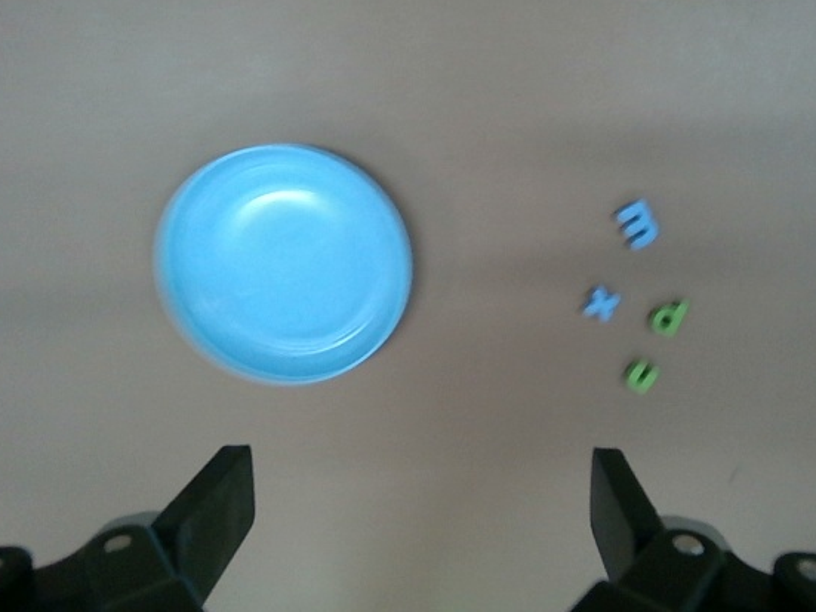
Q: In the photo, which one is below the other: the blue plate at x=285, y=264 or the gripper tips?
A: the gripper tips
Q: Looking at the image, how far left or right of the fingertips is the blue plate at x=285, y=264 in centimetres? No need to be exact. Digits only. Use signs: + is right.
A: -14
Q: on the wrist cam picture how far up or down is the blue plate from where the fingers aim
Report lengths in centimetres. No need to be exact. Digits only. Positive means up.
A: +3
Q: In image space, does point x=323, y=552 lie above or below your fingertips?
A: below
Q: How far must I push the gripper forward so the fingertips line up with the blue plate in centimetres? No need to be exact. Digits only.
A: 32
